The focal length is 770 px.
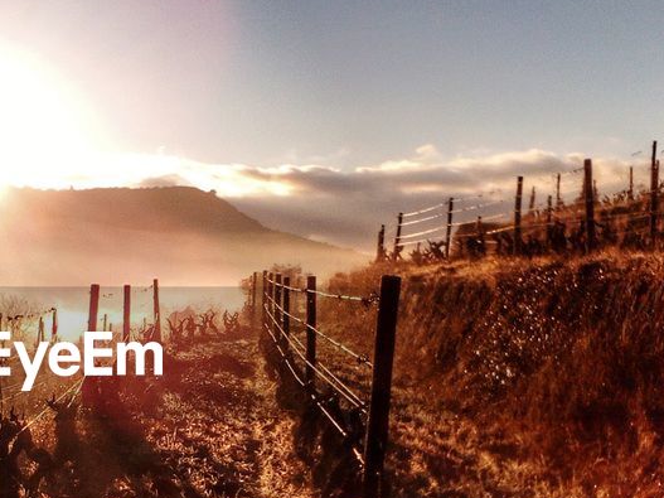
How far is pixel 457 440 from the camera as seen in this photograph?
38.7 feet

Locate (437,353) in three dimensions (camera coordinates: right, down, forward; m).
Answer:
(2.12, 2.28, 16.79)

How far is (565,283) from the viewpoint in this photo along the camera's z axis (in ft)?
41.7

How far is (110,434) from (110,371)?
4.29m

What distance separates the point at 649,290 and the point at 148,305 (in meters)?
31.6

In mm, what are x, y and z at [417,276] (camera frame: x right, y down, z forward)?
(2158, 865, 21740)

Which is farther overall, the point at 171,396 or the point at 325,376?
the point at 171,396

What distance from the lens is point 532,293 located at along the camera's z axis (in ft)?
44.6

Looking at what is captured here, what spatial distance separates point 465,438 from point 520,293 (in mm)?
3203

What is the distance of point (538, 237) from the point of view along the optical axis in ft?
81.6

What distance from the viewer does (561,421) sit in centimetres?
1049

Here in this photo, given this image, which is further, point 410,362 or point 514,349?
point 410,362

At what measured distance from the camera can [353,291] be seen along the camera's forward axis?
29310 mm

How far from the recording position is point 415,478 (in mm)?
10013

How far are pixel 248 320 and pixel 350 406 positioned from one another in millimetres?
26766

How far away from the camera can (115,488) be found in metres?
9.96

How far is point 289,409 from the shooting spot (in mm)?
15793

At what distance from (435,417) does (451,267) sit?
27.0ft

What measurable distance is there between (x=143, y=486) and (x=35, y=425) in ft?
15.0

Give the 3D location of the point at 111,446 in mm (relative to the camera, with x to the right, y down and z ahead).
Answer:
(-3793, 3415, 12527)

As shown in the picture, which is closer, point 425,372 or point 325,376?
point 325,376
